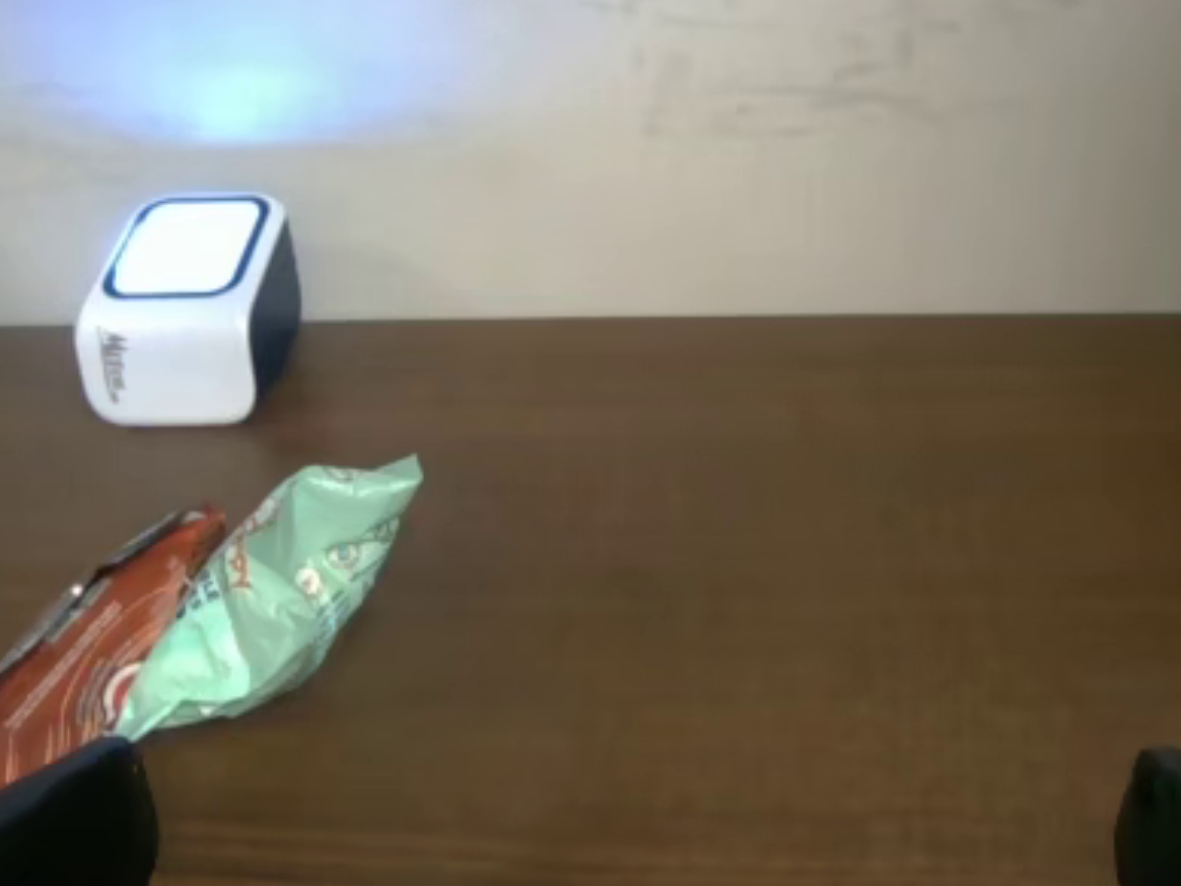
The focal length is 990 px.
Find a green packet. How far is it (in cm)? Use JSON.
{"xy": [284, 583], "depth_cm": 33.2}
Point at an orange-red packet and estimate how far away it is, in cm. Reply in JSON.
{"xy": [47, 707], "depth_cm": 32.6}
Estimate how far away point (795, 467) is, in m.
0.472
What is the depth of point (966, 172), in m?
0.589
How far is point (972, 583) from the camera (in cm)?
39.4
